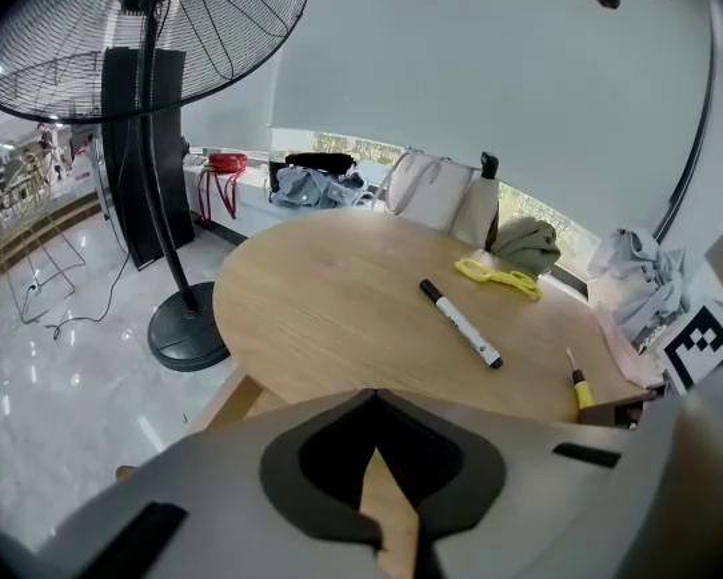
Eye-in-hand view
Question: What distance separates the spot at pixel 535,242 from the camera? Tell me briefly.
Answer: The spot at pixel 535,242 sits about 0.395 meters away.

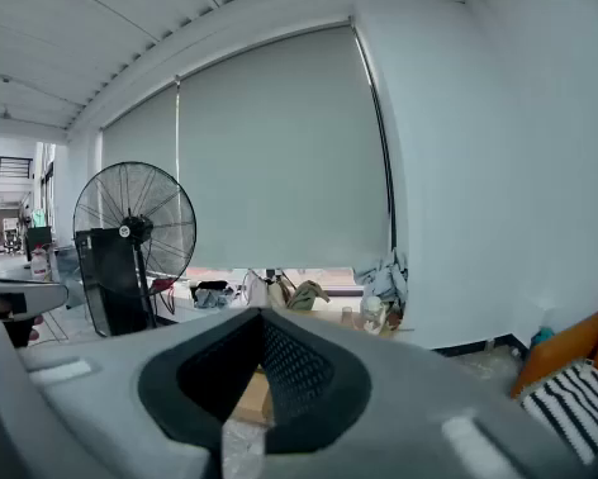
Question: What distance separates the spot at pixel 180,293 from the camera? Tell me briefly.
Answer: The spot at pixel 180,293 sits about 1.502 meters away.

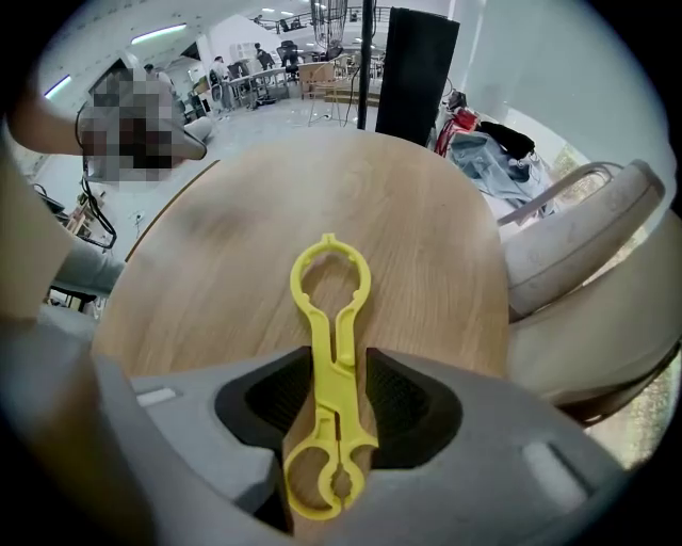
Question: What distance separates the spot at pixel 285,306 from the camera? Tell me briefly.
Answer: The spot at pixel 285,306 sits about 0.121 meters away.

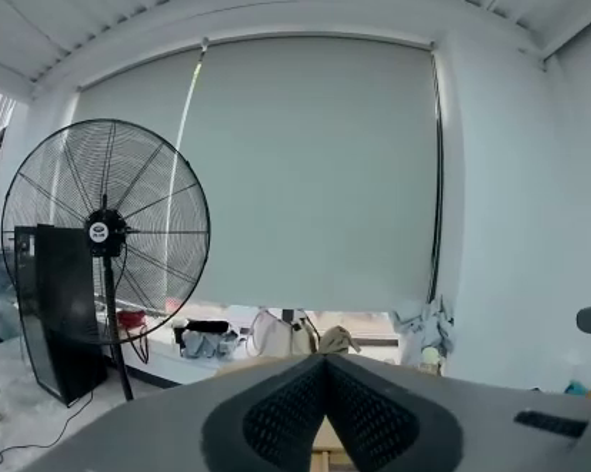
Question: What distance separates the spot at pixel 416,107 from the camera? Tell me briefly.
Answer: The spot at pixel 416,107 sits about 1.204 meters away.

